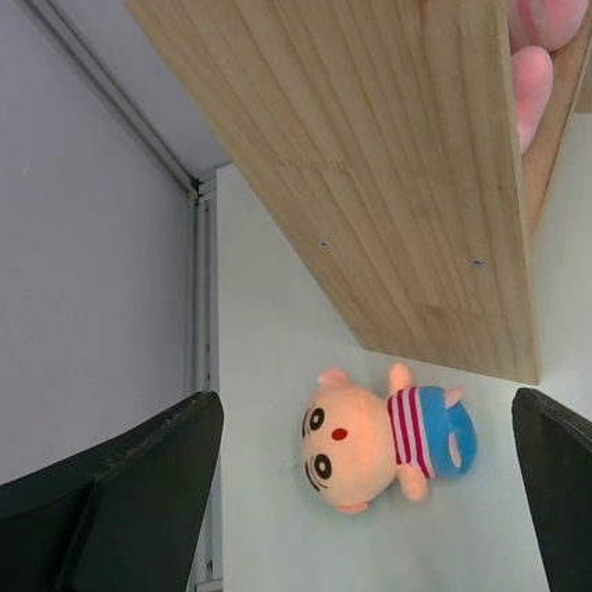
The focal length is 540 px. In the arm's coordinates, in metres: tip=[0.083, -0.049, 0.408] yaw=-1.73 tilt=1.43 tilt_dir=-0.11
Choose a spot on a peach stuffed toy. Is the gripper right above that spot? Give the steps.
Peach stuffed toy: at (364, 441)
Spot straight below the gripper: (511, 583)
Gap right in the image ≈ -0.105 m
Gap up in the image ≈ 0.111 m
Image right, in the arm's axes = (cos(yaw), sin(yaw)) = (cos(-1.73), sin(-1.73)) = (-0.159, -0.987)
Image up, in the arm's axes = (-sin(yaw), cos(yaw)) = (0.987, -0.159)
Move = gap right * image right + gap up * image up = -0.105 * (-0.159, -0.987) + 0.111 * (0.987, -0.159) = (0.126, 0.086) m
Goal = tip + move = (0.083, -0.049) + (0.126, 0.086) = (0.209, 0.037) m
Distance to move = sqrt(0.126^2 + 0.086^2) = 0.153 m
Lined up (within 0.02 m)? 0.153 >= 0.02, so no
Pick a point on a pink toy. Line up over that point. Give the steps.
Pink toy: at (544, 27)
Spot straight below the gripper: (511, 583)
Gap right in the image ≈ 0.099 m
Gap up in the image ≈ 0.348 m
Image right, in the arm's axes = (cos(yaw), sin(yaw)) = (cos(-1.73), sin(-1.73)) = (-0.159, -0.987)
Image up, in the arm's axes = (-sin(yaw), cos(yaw)) = (0.987, -0.159)
Move = gap right * image right + gap up * image up = 0.099 * (-0.159, -0.987) + 0.348 * (0.987, -0.159) = (0.328, -0.153) m
Goal = tip + move = (0.083, -0.049) + (0.328, -0.153) = (0.411, -0.202) m
Distance to move = sqrt(0.328^2 + (-0.153)^2) = 0.362 m
Lined up before moving (within 0.02 m)? 0.362 >= 0.02, so no
